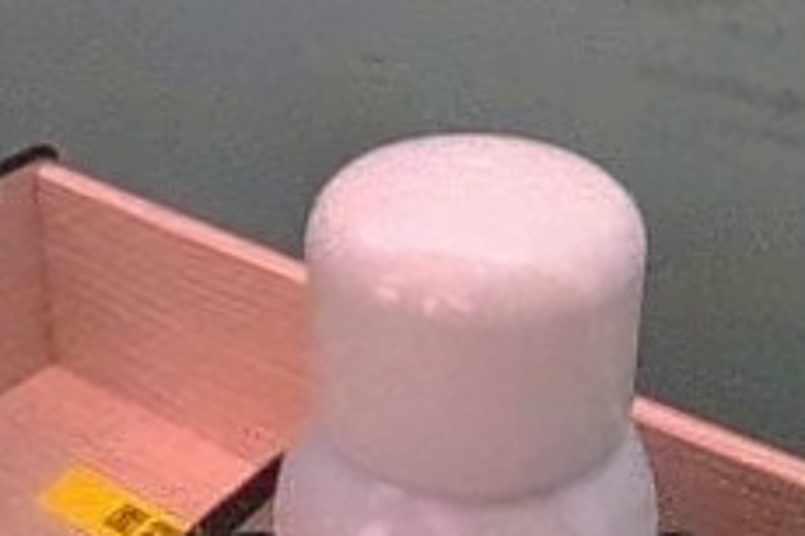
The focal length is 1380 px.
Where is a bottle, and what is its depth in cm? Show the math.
Position in the image: (463, 506)
Edges: (274, 515), (651, 498)
Apparent span = √((651 − 274)² + (515 − 498)²) = 377 px
True span ≈ 3.8 cm
Distance = focal length × true span / apparent span = 1380 × 3.8 / 377 = 13.9 cm
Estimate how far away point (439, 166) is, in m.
0.134
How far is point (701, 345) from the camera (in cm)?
32.9
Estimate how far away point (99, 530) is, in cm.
28.6
